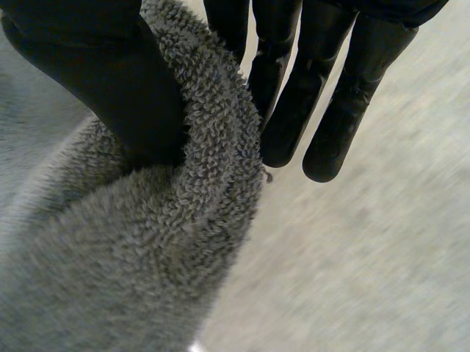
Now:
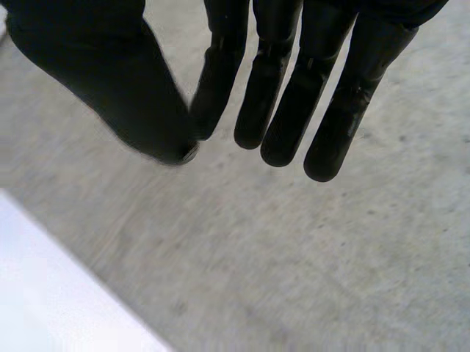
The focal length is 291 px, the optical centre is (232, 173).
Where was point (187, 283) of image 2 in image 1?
[263, 327]
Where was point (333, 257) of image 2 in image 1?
[438, 318]
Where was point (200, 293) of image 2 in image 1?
[276, 340]
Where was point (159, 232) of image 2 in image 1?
[235, 268]
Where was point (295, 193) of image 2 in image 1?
[390, 239]
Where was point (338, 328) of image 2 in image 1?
out of view
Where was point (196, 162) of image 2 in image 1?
[277, 196]
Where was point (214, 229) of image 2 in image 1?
[295, 271]
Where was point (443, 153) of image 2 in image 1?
out of view
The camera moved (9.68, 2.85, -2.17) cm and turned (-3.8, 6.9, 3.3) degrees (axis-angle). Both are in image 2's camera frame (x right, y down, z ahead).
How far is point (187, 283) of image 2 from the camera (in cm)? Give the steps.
Same point in image 1: (263, 327)
Lens distortion: small
Without the rotation = (263, 327) rotated by (3.8, -6.9, -3.3) degrees = (235, 301)
Shift in x = 235 - 187 = 48 px
Pixels from centre = 235 - 232 = 3 px
Depth = (focal length * move right - pixels from centre * move ahead) / shift = (291 * 9.68 - 3 * (-2.17)) / 48 = (2816.88 - (-6.51)) / 48 = 2823.39 / 48 = 58.8 cm
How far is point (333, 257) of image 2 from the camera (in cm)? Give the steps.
Same point in image 1: (438, 318)
Lens distortion: small
Without the rotation = (438, 318) rotated by (3.8, -6.9, -3.3) degrees = (391, 275)
Shift in x = 391 - 333 = 58 px
Pixels from centre = 391 - 232 = 159 px
Depth = (focal length * move right - pixels from centre * move ahead) / shift = (291 * 9.68 - 159 * (-2.17)) / 58 = (2816.88 - (-345.03)) / 58 = 3161.91 / 58 = 54.5 cm
